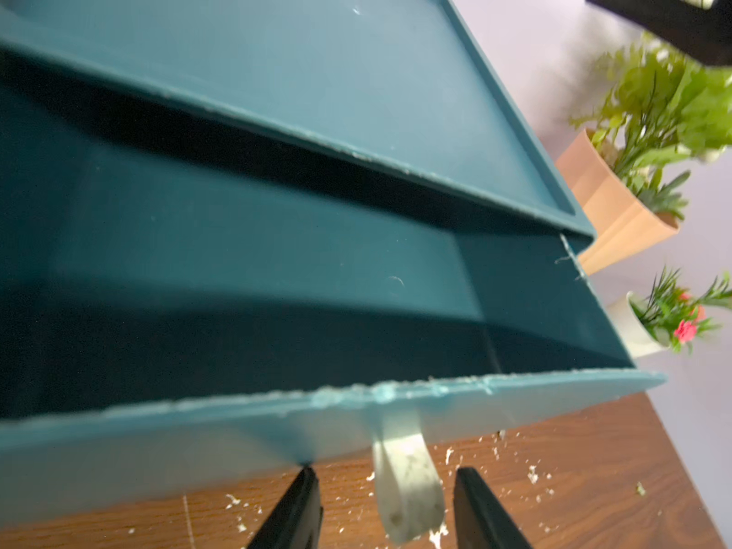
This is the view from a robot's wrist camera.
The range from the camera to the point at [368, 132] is 9.9 centimeters.
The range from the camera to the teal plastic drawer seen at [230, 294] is 12.6 centimeters.
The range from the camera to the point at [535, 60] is 45.4 centimeters.
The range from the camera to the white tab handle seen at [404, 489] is 7.6 centimeters.
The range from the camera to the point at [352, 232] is 15.8 centimeters.
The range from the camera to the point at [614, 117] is 44.4 centimeters.
